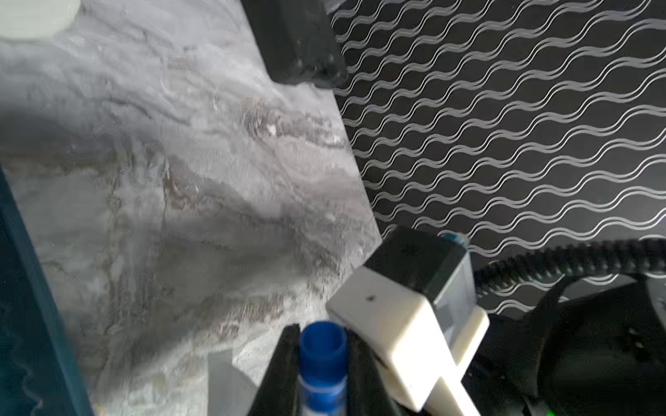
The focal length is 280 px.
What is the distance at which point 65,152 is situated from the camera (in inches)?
7.72

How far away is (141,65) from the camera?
10.27 inches

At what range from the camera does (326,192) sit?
0.52 m

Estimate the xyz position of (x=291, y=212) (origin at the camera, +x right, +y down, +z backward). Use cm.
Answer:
(-6.2, 0.5, -41.3)

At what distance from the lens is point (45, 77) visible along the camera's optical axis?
19.3 cm

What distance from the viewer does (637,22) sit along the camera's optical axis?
45.9 centimetres

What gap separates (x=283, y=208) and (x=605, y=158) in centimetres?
57.8

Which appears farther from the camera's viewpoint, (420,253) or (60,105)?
(60,105)

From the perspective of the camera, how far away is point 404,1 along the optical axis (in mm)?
617

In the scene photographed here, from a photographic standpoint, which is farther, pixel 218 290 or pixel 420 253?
pixel 218 290

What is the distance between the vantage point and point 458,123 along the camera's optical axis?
608 mm

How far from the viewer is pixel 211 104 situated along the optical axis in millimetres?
326

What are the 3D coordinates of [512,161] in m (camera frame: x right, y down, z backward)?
(0.366, -0.090, -0.574)

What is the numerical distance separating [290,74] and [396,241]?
0.41m

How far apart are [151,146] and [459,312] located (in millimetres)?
276

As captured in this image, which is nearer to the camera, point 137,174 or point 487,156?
point 137,174

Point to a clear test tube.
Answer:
[322,360]

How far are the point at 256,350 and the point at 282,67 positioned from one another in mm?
377
